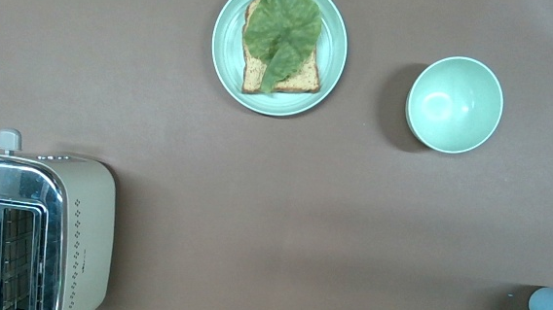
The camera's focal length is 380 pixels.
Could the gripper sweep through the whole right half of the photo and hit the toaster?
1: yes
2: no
2
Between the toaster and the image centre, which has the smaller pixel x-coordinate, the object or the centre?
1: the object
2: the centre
1
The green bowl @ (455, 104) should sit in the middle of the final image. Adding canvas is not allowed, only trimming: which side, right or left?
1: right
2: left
2
